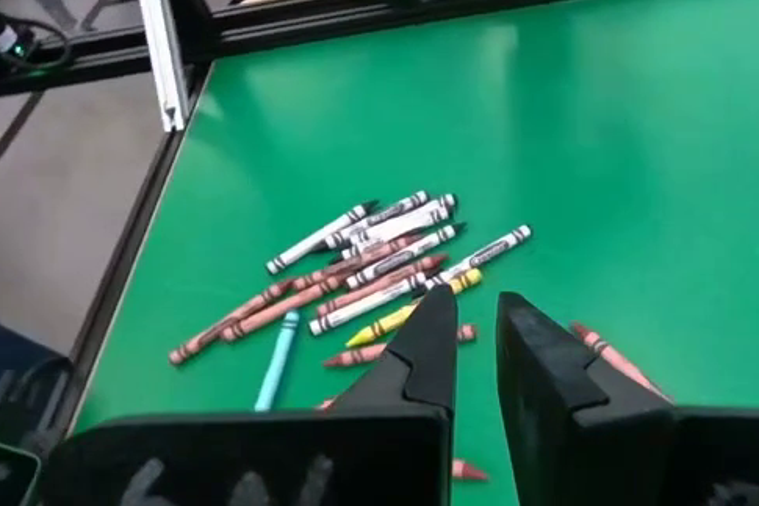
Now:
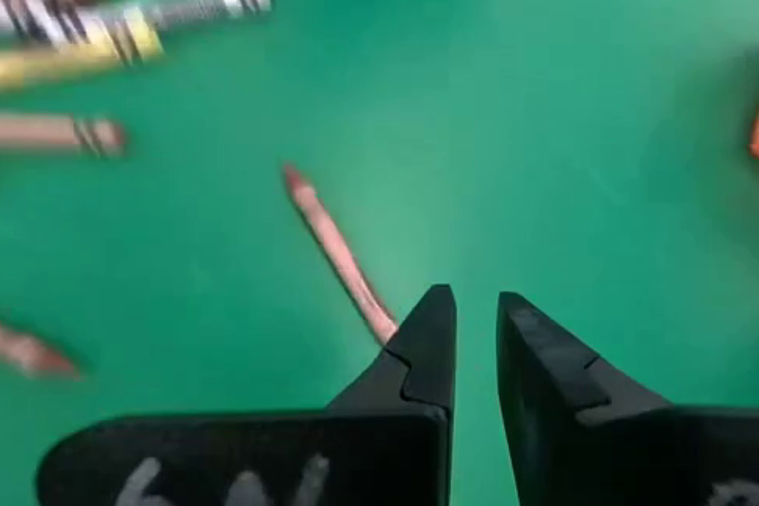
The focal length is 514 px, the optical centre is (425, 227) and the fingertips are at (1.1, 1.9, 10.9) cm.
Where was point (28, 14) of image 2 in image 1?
[416, 281]
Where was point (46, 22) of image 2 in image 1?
[424, 282]
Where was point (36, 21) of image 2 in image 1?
[420, 282]
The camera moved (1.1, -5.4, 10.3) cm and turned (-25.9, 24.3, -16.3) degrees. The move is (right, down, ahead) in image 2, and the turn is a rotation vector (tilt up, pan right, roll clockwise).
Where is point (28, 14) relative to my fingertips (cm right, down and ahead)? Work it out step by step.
Same point in image 1: (416, 281)
Lens distortion: small
Without the rotation = (416, 281) rotated by (25.9, -24.3, 16.3) degrees = (192, -9)
Shift in x = 192 - 28 = 164 px
Pixels from centre = 192 - 425 = -233 px
Depth = (focal length · move right - pixels from centre · move ahead) / shift = (514 · 1.1 - (-233) · 10.3) / 164 = (565.4 - (-2399.9)) / 164 = 2965.3 / 164 = 18.1 cm
Right of the camera ≈ -14.2 cm
Down from the camera ≈ -7.6 cm
From the fingertips = (right, down, depth) - fingertips = (-14.2, -7.6, 18.1) - (1.1, 1.9, 10.9) = (-15.3, -9.5, 7.2) cm
If I closed now, would that point be between the fingertips? no
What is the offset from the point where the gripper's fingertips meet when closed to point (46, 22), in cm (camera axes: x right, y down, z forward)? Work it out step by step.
Same point in image 1: (424, 282)
Lens distortion: small
Without the rotation = (424, 282) rotated by (25.9, -24.3, 16.3) degrees = (202, -4)
Shift in x = 202 - 46 = 156 px
Pixels from centre = 202 - 425 = -223 px
Depth = (focal length · move right - pixels from centre · move ahead) / shift = (514 · 1.1 - (-223) · 10.3) / 156 = (565.4 - (-2296.9)) / 156 = 2862.3 / 156 = 18.3 cm
Right of the camera ≈ -13.7 cm
Down from the camera ≈ -7.4 cm
From the fingertips = (right, down, depth) - fingertips = (-13.7, -7.4, 18.3) - (1.1, 1.9, 10.9) = (-14.8, -9.3, 7.4) cm
If I closed now, would that point be between the fingertips? no
